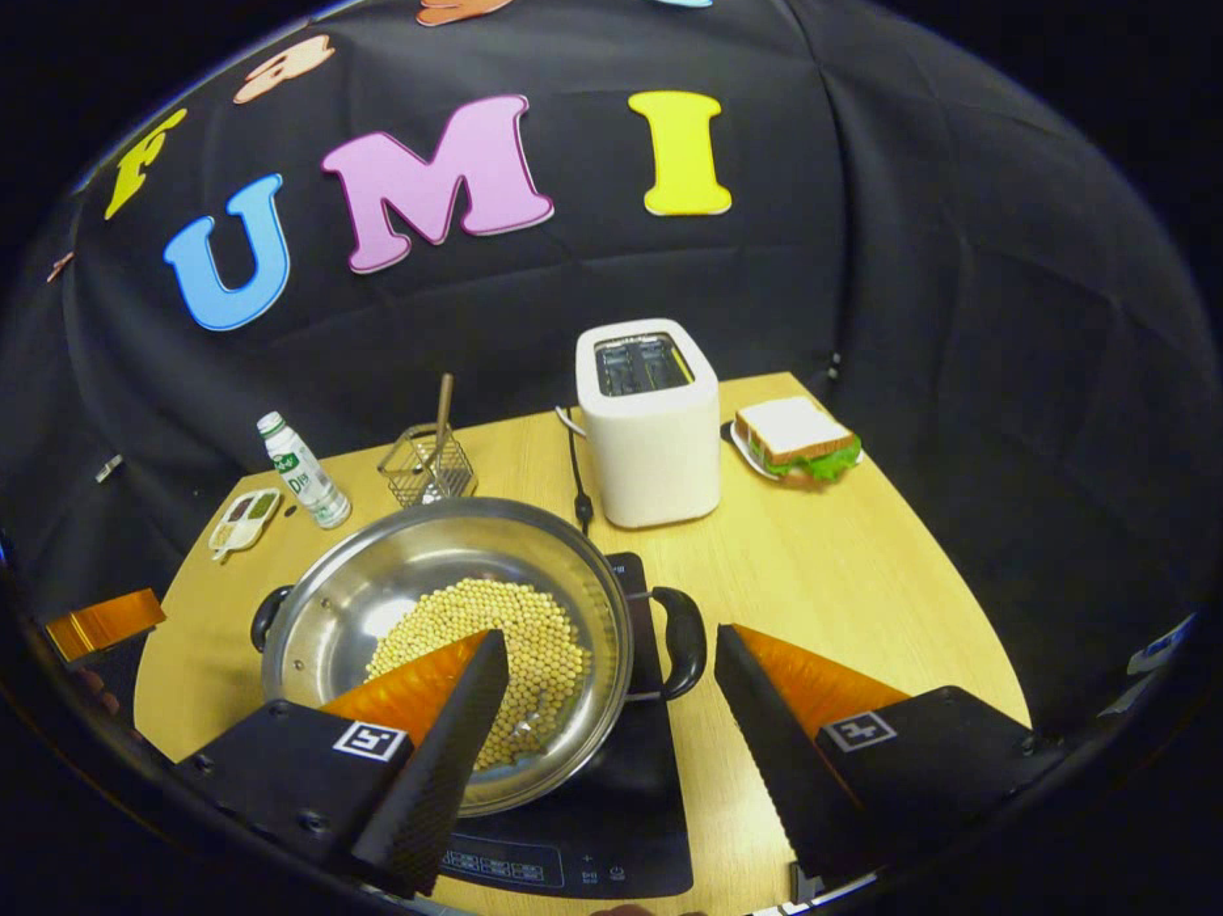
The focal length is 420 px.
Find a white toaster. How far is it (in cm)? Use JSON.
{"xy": [649, 425], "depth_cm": 35.5}
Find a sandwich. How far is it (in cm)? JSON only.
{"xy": [796, 438], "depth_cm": 43.4}
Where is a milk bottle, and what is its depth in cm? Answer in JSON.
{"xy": [304, 471], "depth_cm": 48.1}
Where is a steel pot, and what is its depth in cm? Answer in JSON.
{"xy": [341, 615], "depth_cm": 29.3}
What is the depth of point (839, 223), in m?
0.642
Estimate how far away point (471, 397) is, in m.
0.808
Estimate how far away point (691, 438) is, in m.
0.366
